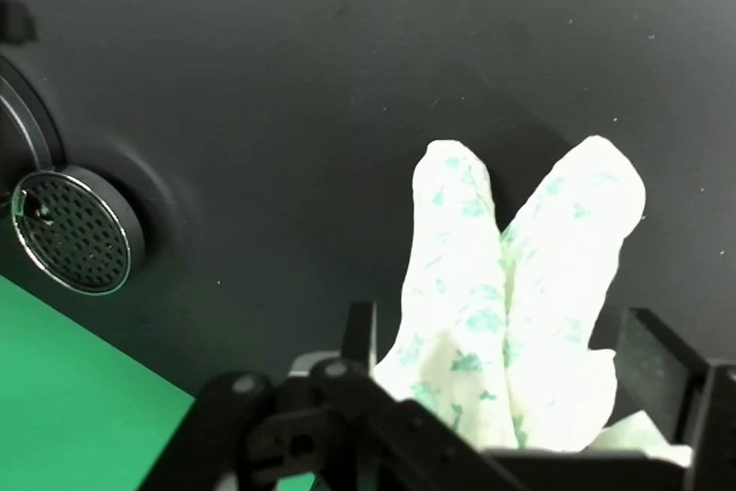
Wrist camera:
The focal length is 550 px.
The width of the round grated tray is 90mm.
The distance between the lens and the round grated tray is 369mm.
